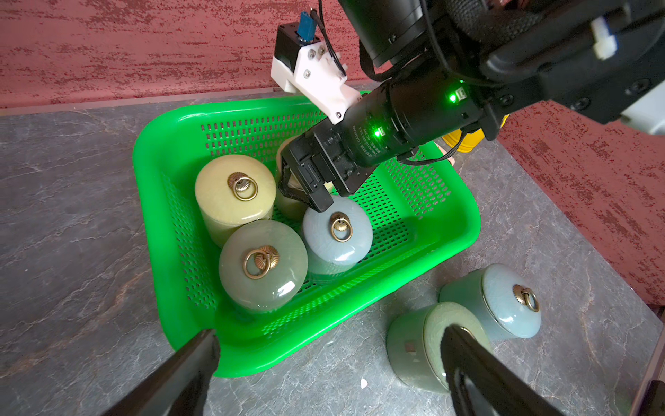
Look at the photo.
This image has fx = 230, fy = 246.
width (the cream canister at 236,191): 7.9 centimeters
viewer distance to the cream canister at 236,191: 23.2 centimeters
the green basket at 173,118 depth estimate: 25.6 centimeters
